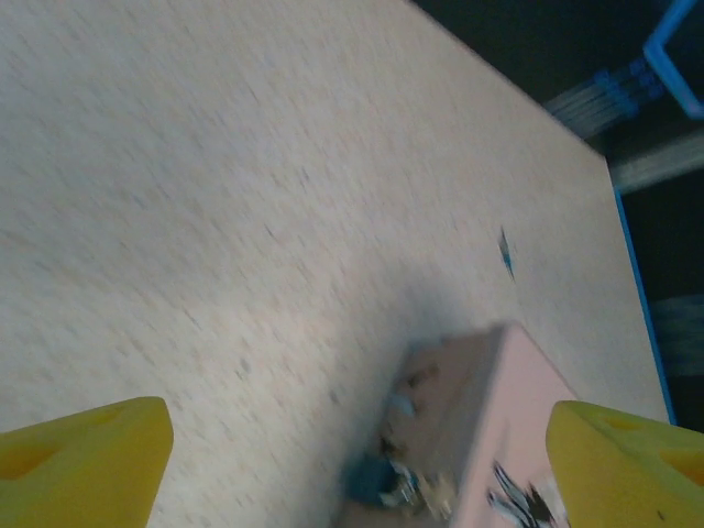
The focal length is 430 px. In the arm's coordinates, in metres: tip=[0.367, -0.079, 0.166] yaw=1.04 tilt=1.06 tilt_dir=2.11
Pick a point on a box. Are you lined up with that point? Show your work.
Box: pixel (515, 409)
Going straight down, the gripper lands at: (148, 430)
Error right in the image ≈ 0.179 m
Error up in the image ≈ 0.015 m
Image right, in the arm's axes = (cos(yaw), sin(yaw)) = (cos(1.04), sin(1.04)) = (0.506, 0.862)
Image up, in the arm's axes = (-sin(yaw), cos(yaw)) = (-0.862, 0.506)
Move = error right * image right + error up * image up = 0.179 * (0.506, 0.862) + 0.015 * (-0.862, 0.506) = (0.078, 0.162) m
Target = tip + move = (0.367, -0.079) + (0.078, 0.162) = (0.445, 0.083) m
Distance to move = sqrt(0.078^2 + 0.162^2) = 0.180 m
Lined up (within 0.02 m)? 0.180 >= 0.02, so no
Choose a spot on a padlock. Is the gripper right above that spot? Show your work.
Padlock: pixel (372, 481)
Going straight down, the gripper lands at: (148, 430)
Error right in the image ≈ 0.122 m
Error up in the image ≈ -0.025 m
Image right, in the arm's axes = (cos(yaw), sin(yaw)) = (cos(1.04), sin(1.04)) = (0.506, 0.862)
Image up, in the arm's axes = (-sin(yaw), cos(yaw)) = (-0.862, 0.506)
Move = error right * image right + error up * image up = 0.122 * (0.506, 0.862) + (-0.025) * (-0.862, 0.506) = (0.083, 0.093) m
Target = tip + move = (0.367, -0.079) + (0.083, 0.093) = (0.450, 0.014) m
Distance to move = sqrt(0.083^2 + 0.093^2) = 0.125 m
Lined up (within 0.02 m)? 0.125 >= 0.02, so no
